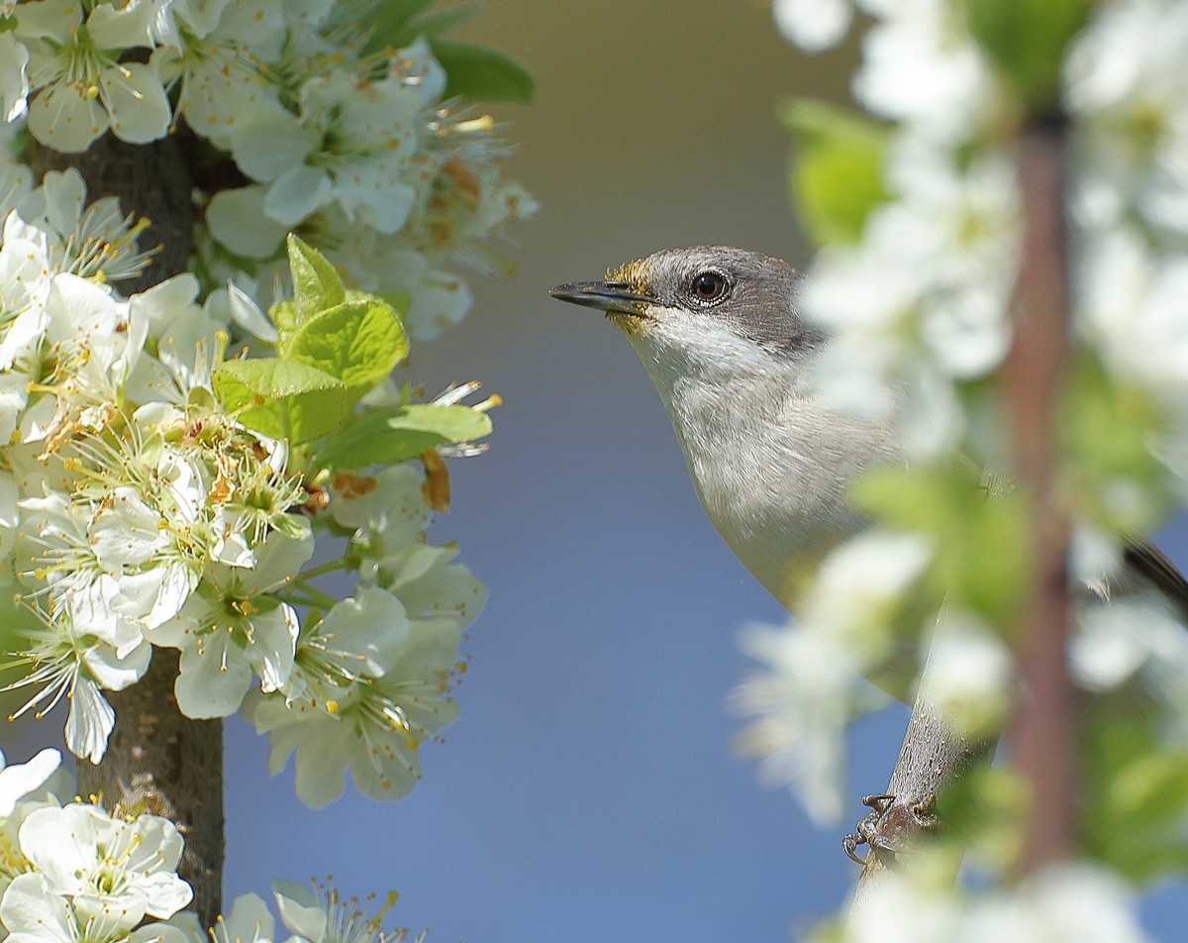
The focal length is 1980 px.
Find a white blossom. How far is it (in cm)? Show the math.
Position in the image: (363, 699)
Edges: (297, 792), (418, 621)
Apparent size = √((418 − 297)² + (792 − 621)²) = 209 px
Physical size ≈ 2.4 cm
Distance from the camera = focal length × physical size / apparent size = 1980 × 2.4 / 209 = 22.7 cm
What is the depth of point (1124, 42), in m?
0.126
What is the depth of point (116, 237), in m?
0.231
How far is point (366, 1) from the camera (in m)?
0.258
